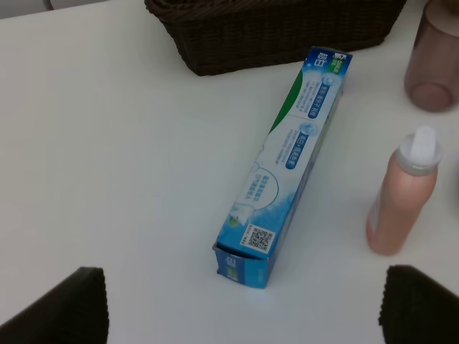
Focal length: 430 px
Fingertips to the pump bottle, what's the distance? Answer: 20.8 centimetres
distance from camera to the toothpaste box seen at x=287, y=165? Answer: 35.1 centimetres
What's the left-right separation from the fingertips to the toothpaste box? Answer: Right by 4.1 centimetres
